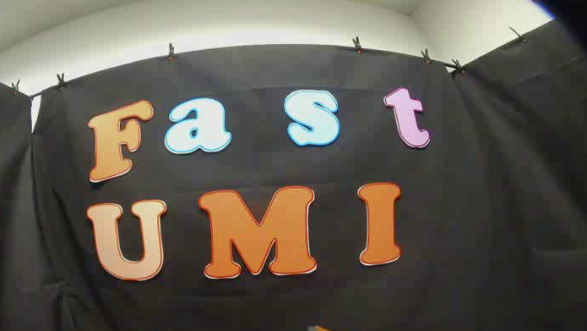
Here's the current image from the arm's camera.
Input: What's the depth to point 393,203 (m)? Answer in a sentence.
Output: Point 393,203 has a depth from the camera of 0.944 m.
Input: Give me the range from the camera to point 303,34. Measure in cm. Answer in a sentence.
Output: In camera coordinates, point 303,34 has a depth of 117.9 cm.
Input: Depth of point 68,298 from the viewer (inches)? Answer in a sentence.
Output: The camera is separated from point 68,298 by 26.4 in.
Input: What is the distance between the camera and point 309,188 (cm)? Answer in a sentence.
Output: In camera coordinates, point 309,188 has a depth of 91.5 cm.
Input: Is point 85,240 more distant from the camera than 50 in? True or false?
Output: false
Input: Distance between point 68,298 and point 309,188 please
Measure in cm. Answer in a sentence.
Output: Going straight from point 68,298 to point 309,188 covers 103.4 cm.
